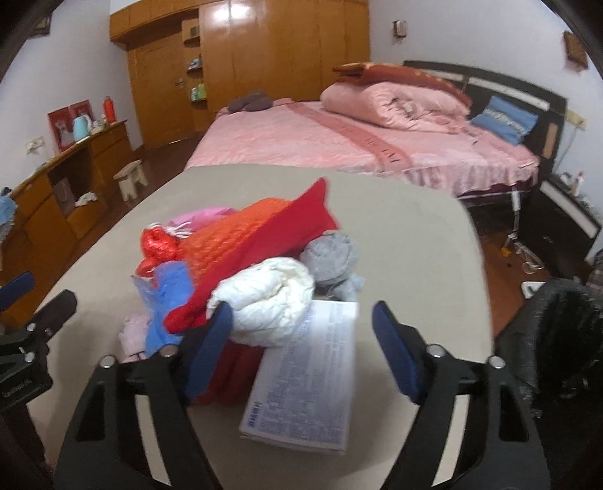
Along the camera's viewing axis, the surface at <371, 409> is 12.3 cm out.
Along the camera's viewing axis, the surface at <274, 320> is 12.3 cm out.
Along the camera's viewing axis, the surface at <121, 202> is 152.8 cm out.
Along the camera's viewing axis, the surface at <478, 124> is 106.7 cm out.
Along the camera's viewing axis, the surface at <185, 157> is 229.2 cm out.
